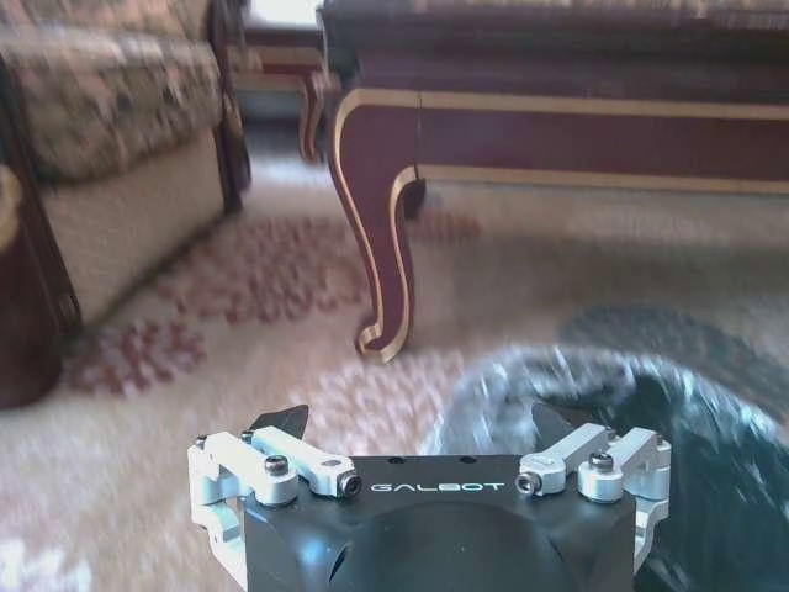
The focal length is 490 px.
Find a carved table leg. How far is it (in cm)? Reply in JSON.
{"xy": [374, 135], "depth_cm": 63.3}
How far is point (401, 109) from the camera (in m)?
0.614
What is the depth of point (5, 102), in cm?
59.2
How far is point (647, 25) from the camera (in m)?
0.532
